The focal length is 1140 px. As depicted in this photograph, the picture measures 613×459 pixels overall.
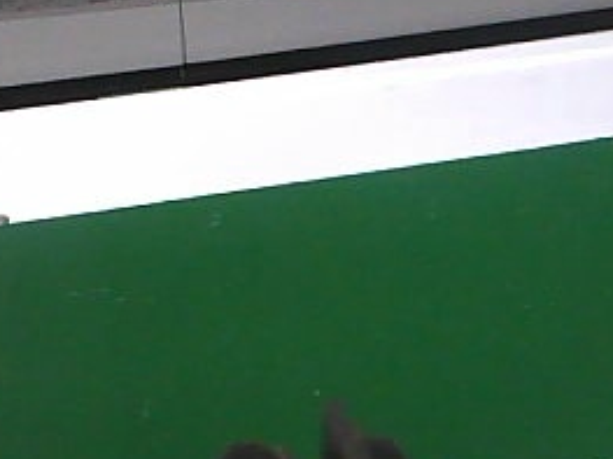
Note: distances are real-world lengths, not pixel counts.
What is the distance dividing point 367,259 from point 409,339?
4.0cm

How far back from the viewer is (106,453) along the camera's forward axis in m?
0.345

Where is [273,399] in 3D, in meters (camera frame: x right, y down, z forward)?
(-0.010, 0.054, 0.360)

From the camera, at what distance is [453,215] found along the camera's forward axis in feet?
1.385

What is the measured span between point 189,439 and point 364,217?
115 millimetres

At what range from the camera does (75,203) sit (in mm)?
533

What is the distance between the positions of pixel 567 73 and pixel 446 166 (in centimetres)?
19.5

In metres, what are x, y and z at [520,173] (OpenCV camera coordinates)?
(0.082, -0.021, 0.439)

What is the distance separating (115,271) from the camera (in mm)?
402

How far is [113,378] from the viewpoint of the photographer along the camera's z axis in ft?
1.202

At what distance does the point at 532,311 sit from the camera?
38.7cm

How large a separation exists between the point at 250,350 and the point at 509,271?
9.7cm

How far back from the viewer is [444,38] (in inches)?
24.62

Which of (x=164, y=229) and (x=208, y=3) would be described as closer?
(x=164, y=229)

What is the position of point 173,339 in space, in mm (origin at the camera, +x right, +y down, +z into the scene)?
(-44, 36, 379)

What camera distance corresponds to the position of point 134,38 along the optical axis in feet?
1.915

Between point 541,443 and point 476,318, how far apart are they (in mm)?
53

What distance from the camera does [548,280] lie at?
397 millimetres

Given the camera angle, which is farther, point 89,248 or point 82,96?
point 82,96

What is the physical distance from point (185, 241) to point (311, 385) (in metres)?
0.081

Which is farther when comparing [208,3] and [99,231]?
[208,3]
